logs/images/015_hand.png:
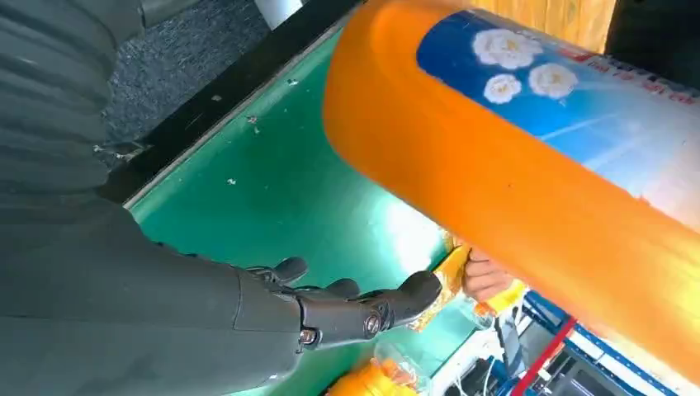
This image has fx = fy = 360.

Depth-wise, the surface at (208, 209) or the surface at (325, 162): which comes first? the surface at (208, 209)
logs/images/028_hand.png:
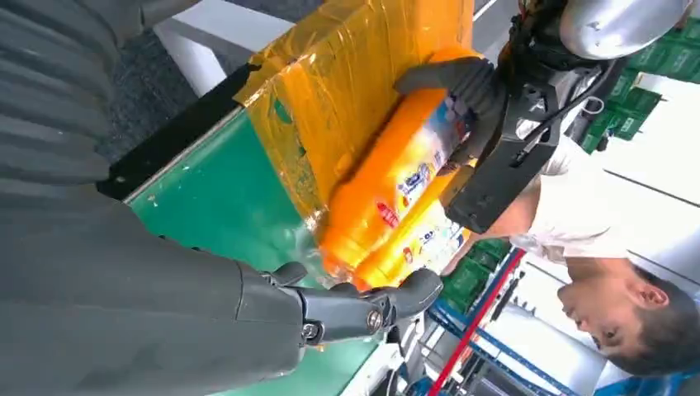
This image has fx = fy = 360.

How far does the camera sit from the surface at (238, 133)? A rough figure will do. 26 cm
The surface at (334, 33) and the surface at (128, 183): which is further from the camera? the surface at (334, 33)
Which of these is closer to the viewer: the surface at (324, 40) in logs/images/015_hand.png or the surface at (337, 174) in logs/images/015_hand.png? the surface at (324, 40) in logs/images/015_hand.png
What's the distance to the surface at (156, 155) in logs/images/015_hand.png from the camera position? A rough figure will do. 18 cm
